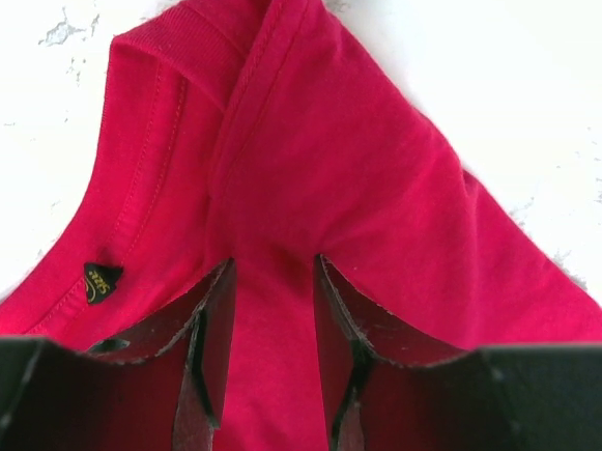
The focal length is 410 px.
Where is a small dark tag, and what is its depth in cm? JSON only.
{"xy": [101, 278], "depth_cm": 14.3}
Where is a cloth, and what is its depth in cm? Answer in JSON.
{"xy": [260, 144], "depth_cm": 13.4}
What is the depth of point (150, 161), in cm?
13.4
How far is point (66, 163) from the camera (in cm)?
13.4
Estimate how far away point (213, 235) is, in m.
0.146
